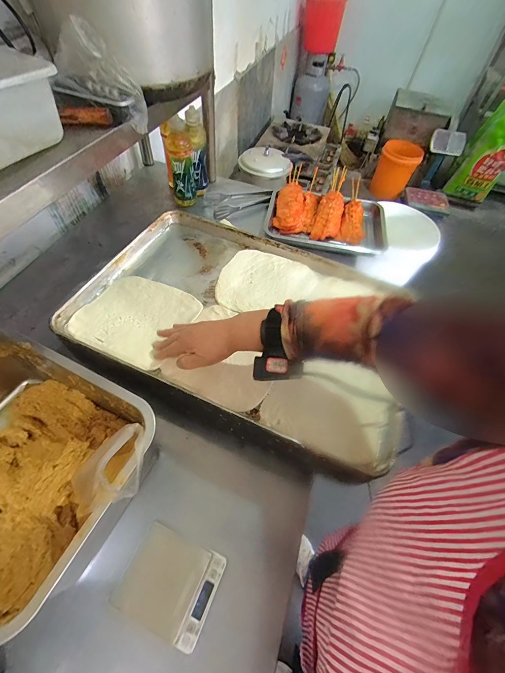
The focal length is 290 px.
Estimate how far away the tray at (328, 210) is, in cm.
88.5
